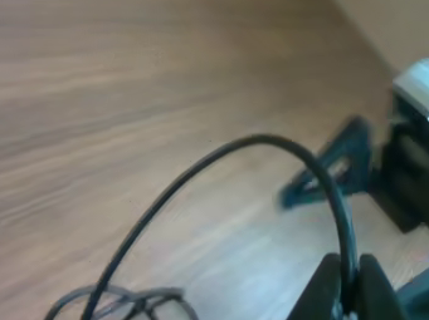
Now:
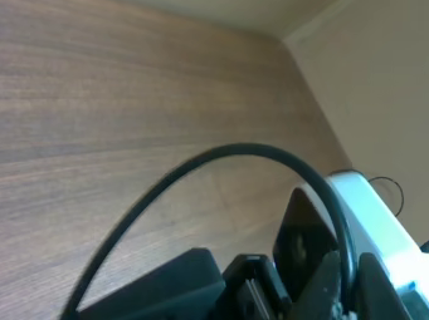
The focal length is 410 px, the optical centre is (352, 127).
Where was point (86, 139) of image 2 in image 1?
[160, 101]
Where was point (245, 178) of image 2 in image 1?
[310, 115]
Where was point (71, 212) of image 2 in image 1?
[166, 166]
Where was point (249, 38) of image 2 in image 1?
out of view
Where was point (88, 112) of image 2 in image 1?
[155, 77]
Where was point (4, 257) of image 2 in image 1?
[125, 209]
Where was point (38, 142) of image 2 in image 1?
[121, 110]
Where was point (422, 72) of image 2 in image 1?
out of view
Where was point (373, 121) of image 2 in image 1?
[421, 39]
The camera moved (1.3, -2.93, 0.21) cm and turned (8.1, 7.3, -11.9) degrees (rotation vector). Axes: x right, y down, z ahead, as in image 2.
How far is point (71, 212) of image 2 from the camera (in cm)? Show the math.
Same point in image 1: (166, 166)
Lens distortion: too large to triangulate
Estimated depth ≈ 37.6 cm
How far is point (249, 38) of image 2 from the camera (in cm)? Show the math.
Same point in image 1: out of view, so can't triangulate
Estimated depth ≈ 87.8 cm
